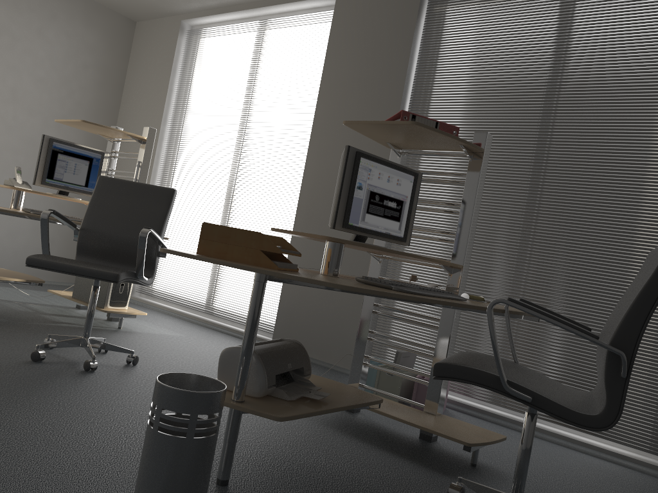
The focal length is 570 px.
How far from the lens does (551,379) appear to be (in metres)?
2.10

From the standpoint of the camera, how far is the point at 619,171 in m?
3.32

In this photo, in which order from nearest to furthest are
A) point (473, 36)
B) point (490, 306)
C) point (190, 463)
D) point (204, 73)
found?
1. point (190, 463)
2. point (490, 306)
3. point (473, 36)
4. point (204, 73)

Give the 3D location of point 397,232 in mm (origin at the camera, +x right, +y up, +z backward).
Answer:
(331, 70, -2754)

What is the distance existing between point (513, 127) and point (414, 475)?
2.38 m

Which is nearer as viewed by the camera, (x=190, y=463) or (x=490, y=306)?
(x=190, y=463)

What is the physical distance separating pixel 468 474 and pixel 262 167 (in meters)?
3.43

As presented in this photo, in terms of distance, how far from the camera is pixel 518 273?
3.58 meters

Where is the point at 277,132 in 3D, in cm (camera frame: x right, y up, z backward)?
(-46, 102, -511)

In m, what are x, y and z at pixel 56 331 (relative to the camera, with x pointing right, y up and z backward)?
(-1.79, -0.56, -3.74)

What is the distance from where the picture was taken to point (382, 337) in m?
4.10

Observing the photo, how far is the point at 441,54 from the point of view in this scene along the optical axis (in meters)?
4.10

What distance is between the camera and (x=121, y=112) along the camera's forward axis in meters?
6.29

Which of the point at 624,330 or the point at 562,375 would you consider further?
the point at 562,375

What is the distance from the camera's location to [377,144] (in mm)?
4242

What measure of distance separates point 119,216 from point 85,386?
3.63ft

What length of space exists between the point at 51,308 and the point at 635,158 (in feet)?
14.1

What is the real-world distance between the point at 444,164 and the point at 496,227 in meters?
0.60

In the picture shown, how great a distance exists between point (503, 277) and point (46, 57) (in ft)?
15.9

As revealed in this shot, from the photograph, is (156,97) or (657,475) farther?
(156,97)

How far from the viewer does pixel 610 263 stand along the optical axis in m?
3.28

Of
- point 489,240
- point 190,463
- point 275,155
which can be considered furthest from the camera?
point 275,155

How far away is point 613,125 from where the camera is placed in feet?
11.0
